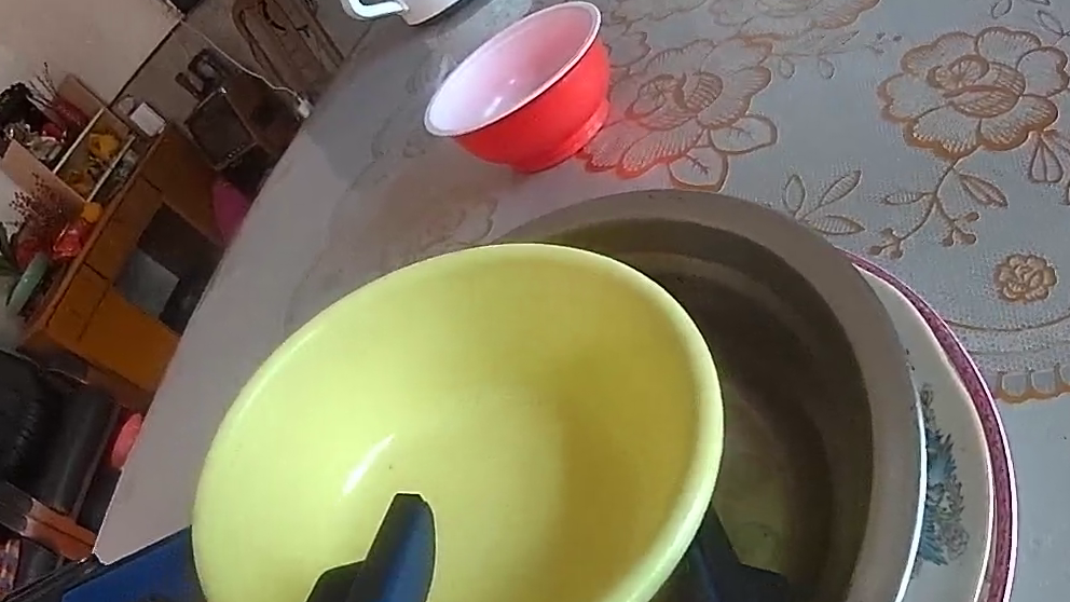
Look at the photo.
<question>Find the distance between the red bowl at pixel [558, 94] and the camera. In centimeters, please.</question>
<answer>30.9 cm.</answer>
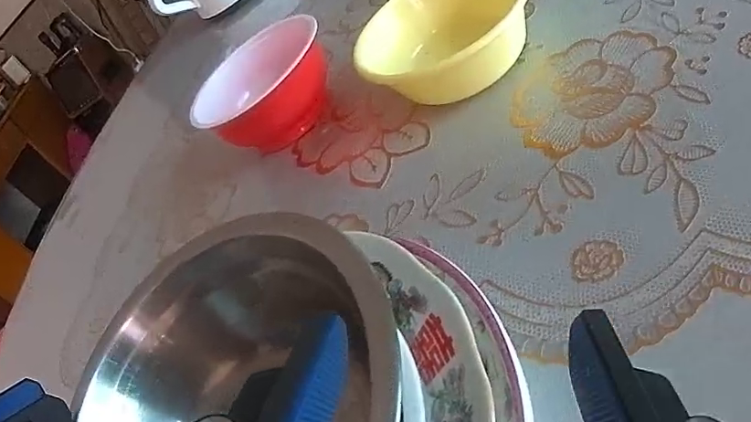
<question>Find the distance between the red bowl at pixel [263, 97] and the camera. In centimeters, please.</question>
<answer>34.1 cm.</answer>
